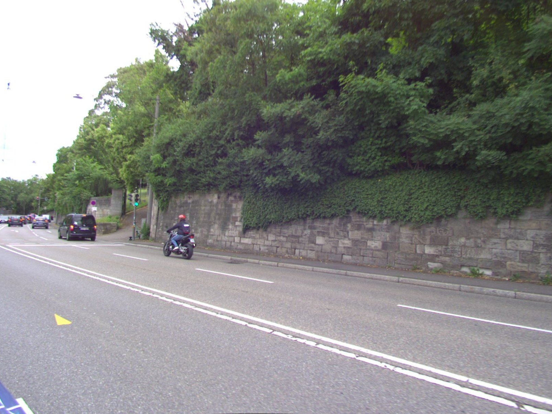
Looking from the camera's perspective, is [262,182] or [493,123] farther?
[262,182]

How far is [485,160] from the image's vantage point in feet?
30.3

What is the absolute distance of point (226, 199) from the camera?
55.2 ft

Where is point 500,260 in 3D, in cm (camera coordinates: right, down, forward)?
(583, 136, 929)

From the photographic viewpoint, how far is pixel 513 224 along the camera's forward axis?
30.2 ft

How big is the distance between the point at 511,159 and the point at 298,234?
7203mm

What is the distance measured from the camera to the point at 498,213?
9.50 metres

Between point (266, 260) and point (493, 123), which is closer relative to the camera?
point (493, 123)

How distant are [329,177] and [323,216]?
1.44 m

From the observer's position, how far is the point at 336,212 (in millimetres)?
12569

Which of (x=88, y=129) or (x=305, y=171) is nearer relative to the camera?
(x=305, y=171)

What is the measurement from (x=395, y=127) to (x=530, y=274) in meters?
5.21

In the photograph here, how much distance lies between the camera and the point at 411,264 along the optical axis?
1072cm

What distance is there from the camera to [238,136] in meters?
15.2

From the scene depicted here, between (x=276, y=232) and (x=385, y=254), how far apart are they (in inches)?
181

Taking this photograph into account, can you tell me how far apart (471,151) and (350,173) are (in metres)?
3.75

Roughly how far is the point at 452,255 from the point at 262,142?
8556 millimetres

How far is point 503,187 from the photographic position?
930 centimetres

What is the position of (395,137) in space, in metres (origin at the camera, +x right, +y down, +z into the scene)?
(3.63, -2.07, 10.73)

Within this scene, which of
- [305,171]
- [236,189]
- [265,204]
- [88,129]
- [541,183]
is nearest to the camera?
[541,183]

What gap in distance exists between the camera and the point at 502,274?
30.2ft

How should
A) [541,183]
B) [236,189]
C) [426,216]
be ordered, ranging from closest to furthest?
1. [541,183]
2. [426,216]
3. [236,189]

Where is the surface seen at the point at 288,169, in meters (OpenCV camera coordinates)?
(0.46, -1.37, 13.13)
